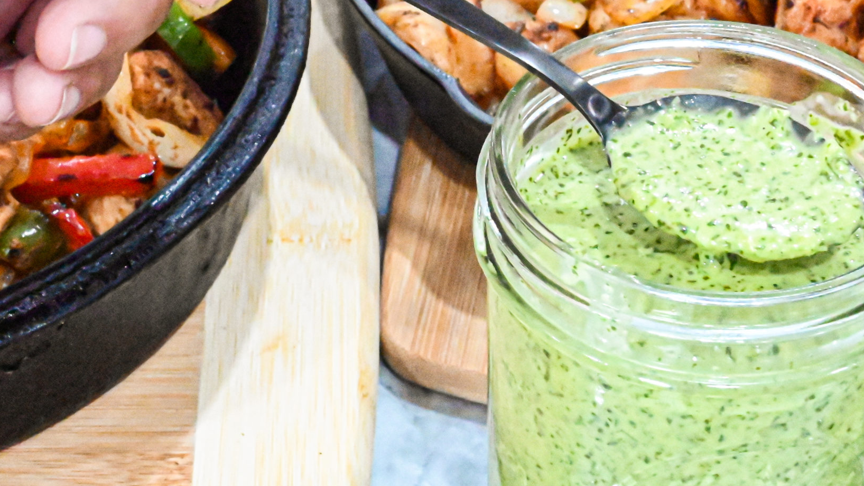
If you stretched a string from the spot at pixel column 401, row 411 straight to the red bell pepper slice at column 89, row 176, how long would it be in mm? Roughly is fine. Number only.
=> 94
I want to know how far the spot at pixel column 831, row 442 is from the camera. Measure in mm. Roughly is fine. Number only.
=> 360
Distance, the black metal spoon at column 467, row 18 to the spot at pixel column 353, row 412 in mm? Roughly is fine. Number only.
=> 98
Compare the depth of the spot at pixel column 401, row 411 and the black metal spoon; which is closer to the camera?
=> black metal spoon
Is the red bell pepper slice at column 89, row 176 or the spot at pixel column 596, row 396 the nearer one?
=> spot at pixel column 596, row 396
